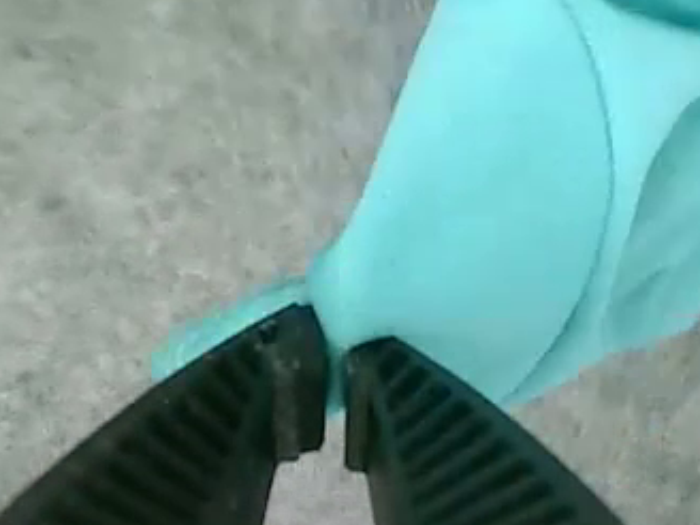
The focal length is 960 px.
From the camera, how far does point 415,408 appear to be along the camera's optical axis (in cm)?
11.6

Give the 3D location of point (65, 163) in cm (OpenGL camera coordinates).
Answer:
(-6.8, 2.4, -23.3)

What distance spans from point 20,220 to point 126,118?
0.124ft

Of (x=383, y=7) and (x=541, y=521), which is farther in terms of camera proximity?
(x=383, y=7)

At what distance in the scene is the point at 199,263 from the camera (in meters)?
0.244

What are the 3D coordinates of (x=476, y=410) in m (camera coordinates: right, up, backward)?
(0.015, -0.017, -0.114)

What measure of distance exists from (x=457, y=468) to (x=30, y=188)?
6.39 inches

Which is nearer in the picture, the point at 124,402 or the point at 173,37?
the point at 173,37

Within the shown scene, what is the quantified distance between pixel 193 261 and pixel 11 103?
0.186 feet

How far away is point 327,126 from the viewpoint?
0.753 ft

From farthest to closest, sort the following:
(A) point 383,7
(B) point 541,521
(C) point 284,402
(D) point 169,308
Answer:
(D) point 169,308 > (A) point 383,7 > (C) point 284,402 > (B) point 541,521

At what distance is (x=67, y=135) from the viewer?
0.754 feet

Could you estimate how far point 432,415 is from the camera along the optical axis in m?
0.114

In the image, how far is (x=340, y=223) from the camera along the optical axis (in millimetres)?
240

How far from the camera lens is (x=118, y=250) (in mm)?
242

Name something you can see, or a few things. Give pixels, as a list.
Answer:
- teal shirt [628, 97]

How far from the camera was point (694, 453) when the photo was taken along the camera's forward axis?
0.886 ft

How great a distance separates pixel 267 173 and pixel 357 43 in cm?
3.9
